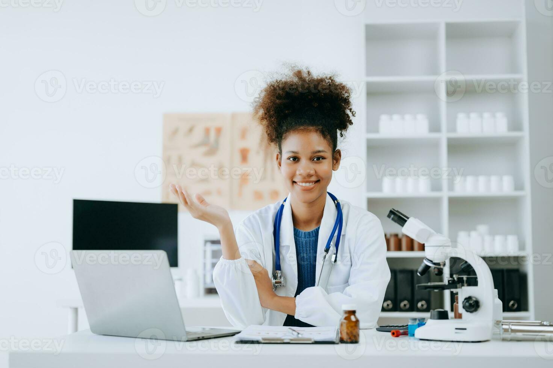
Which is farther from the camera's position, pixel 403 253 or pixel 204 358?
pixel 403 253

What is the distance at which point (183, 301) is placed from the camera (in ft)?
9.57

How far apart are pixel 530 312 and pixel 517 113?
49.0 inches

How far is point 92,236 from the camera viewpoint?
274 centimetres

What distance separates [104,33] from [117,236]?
161 cm

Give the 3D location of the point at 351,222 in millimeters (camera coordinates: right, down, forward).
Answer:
(246, 126, 1653)

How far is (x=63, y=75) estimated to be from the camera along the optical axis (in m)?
3.58

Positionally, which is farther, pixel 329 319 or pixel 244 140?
pixel 244 140

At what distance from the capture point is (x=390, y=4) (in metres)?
3.33

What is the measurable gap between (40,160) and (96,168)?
16.4 inches

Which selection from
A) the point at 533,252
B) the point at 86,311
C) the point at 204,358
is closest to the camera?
the point at 204,358

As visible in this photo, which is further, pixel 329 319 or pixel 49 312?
pixel 49 312

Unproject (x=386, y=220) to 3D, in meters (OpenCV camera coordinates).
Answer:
(0.73, 0.24, 3.38)

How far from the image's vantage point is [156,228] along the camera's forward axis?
9.68 ft

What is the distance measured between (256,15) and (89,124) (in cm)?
139

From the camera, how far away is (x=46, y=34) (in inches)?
142

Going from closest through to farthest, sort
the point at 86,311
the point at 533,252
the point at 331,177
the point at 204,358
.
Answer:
the point at 204,358
the point at 86,311
the point at 331,177
the point at 533,252

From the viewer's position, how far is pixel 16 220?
3.50 metres

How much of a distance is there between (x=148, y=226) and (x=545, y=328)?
224cm

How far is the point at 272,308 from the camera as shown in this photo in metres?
1.44

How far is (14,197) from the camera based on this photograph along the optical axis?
11.5 feet

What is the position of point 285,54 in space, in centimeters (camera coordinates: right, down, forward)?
(6, -89, 350)

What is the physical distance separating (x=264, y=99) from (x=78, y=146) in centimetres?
216
